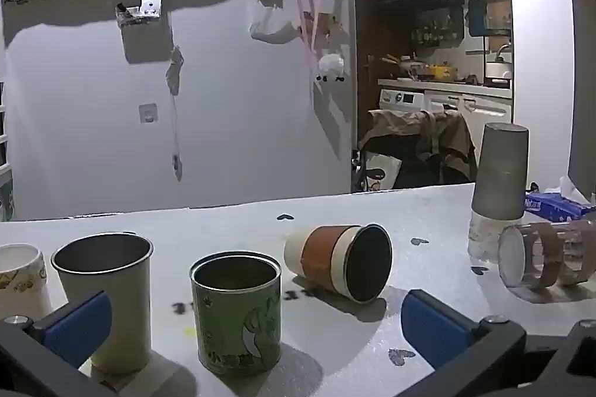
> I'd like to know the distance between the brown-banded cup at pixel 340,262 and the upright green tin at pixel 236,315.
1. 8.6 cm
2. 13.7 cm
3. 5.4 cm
2. 13.7 cm
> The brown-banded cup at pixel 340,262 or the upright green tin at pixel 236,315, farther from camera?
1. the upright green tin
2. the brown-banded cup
2. the brown-banded cup
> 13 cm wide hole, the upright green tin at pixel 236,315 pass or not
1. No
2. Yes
2. Yes
